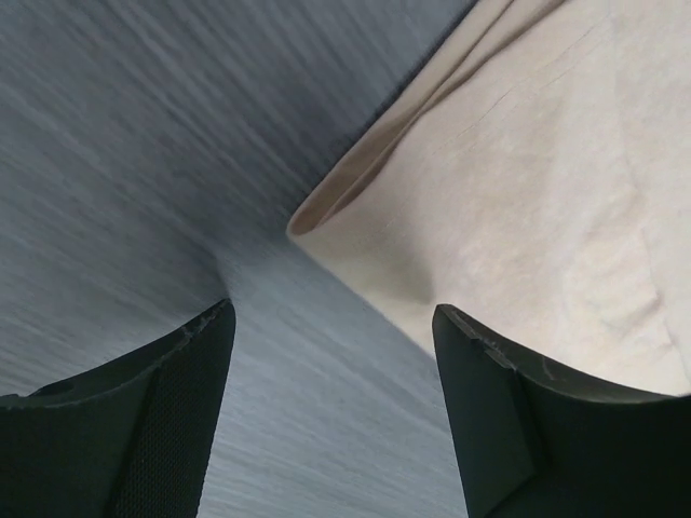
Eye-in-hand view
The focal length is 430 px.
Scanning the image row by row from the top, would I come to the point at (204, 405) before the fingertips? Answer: No.
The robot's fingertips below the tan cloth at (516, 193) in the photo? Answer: Yes.
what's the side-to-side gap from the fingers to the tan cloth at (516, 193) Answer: 2.9 inches to the right.
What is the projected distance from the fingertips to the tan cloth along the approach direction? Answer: About 2.1 inches.
